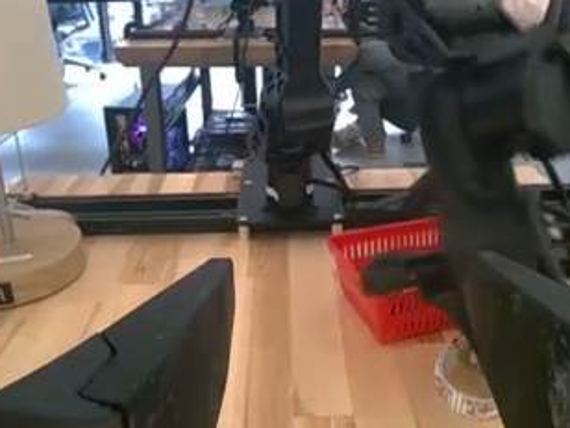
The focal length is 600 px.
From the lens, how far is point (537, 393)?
83mm

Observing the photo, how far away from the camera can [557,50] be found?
32.4 centimetres

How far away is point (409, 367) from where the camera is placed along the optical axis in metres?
0.488

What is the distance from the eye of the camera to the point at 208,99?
3.116m

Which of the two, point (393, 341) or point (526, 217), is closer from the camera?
point (526, 217)

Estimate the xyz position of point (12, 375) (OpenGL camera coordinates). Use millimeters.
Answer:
(-219, -128, -495)

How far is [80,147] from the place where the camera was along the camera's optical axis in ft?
11.131

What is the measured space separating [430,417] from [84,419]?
0.425 m

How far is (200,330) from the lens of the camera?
0.082 metres

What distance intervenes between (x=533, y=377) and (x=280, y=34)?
1.879 feet

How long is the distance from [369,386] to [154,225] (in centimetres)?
34.6

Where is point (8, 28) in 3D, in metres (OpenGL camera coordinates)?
(-0.231, 0.155, -0.496)

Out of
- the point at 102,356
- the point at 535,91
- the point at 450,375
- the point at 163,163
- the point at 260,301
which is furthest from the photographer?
the point at 163,163

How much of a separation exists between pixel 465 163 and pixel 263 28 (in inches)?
67.77

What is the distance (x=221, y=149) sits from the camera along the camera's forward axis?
2.807m

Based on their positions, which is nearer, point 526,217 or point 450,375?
point 526,217

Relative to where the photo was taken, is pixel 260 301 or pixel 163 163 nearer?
pixel 260 301

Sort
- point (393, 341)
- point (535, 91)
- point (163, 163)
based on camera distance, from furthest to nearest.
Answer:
point (163, 163) → point (393, 341) → point (535, 91)

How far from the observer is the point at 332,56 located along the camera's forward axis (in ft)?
6.445

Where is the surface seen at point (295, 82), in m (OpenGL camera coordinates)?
(0.011, 0.139, -0.627)

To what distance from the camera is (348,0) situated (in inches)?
85.41

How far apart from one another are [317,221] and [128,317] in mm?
609

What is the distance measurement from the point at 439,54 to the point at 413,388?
25.4 centimetres
